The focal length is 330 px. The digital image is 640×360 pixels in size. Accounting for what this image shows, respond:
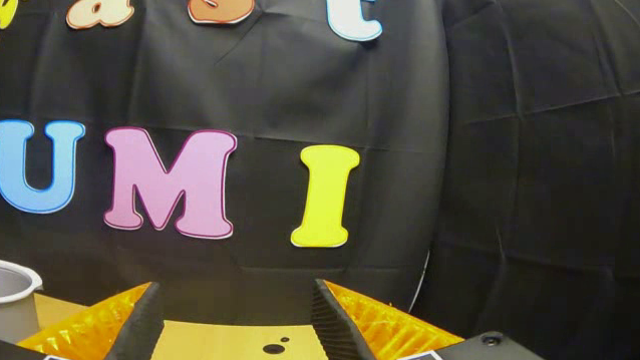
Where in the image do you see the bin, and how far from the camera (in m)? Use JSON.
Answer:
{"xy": [5, 289], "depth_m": 0.377}

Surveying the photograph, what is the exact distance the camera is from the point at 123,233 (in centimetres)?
70.2

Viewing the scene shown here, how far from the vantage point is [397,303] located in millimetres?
957

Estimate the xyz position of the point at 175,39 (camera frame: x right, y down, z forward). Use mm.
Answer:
(-350, -406, 680)

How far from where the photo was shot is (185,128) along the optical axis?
716 mm

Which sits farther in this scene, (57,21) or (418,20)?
(418,20)

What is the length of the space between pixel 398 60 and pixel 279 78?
362 mm

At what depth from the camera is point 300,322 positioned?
0.872 meters

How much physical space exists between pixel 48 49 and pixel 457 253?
133.2 cm

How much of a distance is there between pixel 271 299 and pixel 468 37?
1.023 m

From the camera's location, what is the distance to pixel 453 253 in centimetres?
87.0

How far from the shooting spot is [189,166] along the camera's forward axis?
72.9cm

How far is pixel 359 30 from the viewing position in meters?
0.819

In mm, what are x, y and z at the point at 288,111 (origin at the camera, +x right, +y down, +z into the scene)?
(-75, -193, 786)

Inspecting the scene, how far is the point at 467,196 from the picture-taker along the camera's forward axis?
0.847 metres

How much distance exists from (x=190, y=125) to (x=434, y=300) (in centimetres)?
91.3
